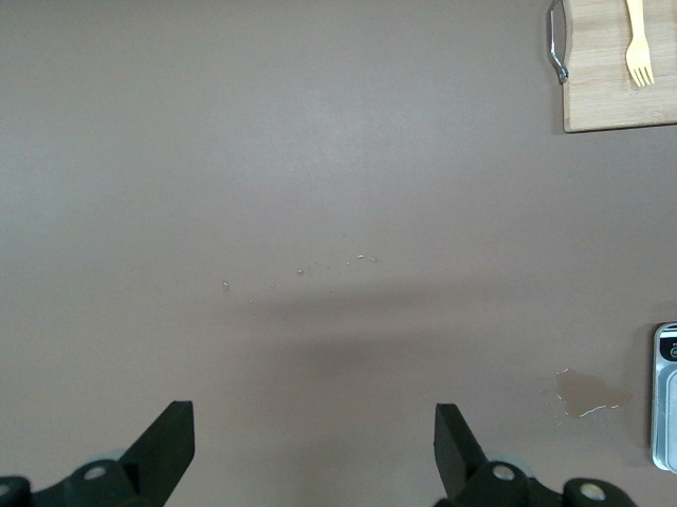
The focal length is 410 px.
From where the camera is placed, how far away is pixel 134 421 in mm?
592

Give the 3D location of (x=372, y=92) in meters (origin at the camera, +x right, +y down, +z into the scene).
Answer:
(0.039, -0.207, 0.511)

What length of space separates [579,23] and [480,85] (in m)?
0.130

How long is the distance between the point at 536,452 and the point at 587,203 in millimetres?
351

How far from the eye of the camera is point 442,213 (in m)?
0.530

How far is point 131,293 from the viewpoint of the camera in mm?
563

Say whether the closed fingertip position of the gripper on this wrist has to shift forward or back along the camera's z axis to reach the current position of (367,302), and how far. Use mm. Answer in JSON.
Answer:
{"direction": "forward", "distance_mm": 387}

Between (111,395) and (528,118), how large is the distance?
26.85 inches

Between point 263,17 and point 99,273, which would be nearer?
point 263,17

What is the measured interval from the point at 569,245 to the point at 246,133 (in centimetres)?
44.1

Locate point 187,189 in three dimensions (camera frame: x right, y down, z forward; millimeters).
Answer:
(-203, -90, 539)

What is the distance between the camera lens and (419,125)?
51.4cm

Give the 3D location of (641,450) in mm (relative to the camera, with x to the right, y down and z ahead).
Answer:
(417, 268, 566)

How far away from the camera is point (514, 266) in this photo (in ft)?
1.759

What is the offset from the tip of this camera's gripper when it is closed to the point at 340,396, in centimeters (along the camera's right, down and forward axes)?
(0.8, 13.2, 40.9)

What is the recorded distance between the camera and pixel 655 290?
0.533m

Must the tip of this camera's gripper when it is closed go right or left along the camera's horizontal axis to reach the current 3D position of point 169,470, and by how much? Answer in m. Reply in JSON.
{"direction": "left", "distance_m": 0.045}

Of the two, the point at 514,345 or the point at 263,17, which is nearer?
the point at 263,17

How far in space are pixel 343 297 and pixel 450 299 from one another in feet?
0.467

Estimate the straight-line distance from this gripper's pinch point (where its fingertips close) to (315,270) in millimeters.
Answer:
387

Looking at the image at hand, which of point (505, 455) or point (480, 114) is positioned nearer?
point (480, 114)

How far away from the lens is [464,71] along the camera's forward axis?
0.503 metres

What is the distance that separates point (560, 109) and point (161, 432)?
55.4 cm

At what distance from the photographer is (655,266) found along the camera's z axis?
528 mm

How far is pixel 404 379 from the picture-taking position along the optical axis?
0.566 meters
